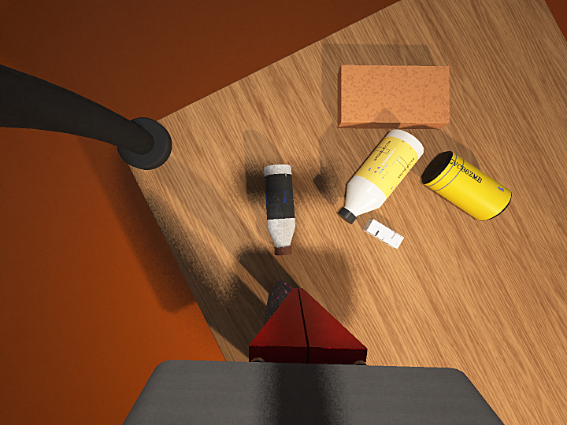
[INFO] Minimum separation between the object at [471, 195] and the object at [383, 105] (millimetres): 49
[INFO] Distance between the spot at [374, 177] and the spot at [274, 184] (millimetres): 159
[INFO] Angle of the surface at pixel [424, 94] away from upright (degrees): 90
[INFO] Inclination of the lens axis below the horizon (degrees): 89
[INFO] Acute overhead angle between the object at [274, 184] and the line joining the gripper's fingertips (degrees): 84
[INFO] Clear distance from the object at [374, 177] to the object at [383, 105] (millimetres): 15
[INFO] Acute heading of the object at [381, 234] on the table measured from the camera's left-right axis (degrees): 31
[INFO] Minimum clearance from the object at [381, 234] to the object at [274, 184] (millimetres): 123
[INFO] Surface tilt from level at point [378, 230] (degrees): 0
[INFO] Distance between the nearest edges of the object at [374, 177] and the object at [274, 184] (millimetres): 73
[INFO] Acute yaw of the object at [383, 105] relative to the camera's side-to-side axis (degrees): 0
